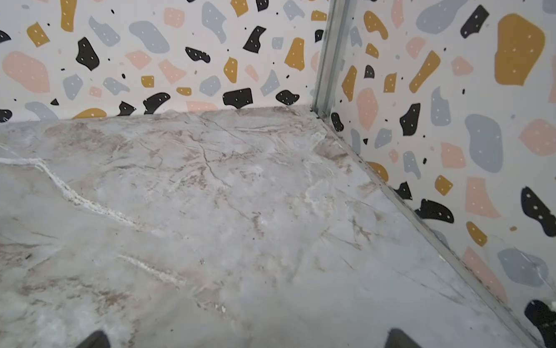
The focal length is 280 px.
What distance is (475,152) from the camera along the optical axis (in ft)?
1.079

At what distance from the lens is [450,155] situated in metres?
0.356

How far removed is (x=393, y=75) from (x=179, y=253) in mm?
370

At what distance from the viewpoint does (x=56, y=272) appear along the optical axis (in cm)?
21.5

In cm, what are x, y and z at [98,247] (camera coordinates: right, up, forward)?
(-16.6, -6.3, 24.0)

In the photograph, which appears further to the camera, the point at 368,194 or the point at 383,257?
the point at 368,194

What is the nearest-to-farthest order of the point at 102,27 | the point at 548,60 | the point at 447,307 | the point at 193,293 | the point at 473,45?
1. the point at 193,293
2. the point at 447,307
3. the point at 548,60
4. the point at 473,45
5. the point at 102,27

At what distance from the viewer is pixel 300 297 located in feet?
0.758

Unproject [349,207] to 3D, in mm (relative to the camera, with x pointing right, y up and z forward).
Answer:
(80, -36, 329)

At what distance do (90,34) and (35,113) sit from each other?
0.506ft

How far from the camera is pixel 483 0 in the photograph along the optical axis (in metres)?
0.309

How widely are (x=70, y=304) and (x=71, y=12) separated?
1.240ft

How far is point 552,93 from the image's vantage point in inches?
10.44

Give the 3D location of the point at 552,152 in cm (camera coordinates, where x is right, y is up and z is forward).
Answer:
(23.2, 1.6, 26.7)

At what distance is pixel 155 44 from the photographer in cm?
43.0

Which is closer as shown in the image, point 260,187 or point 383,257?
point 383,257

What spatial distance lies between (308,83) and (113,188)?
1.308ft

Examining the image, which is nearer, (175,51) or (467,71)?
(467,71)

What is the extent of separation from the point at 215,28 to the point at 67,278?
39.1 cm

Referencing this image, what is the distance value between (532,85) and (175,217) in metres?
0.350

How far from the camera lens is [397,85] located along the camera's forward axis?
424mm

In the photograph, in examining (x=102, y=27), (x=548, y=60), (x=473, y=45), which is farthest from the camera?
(x=102, y=27)

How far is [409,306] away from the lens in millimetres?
240
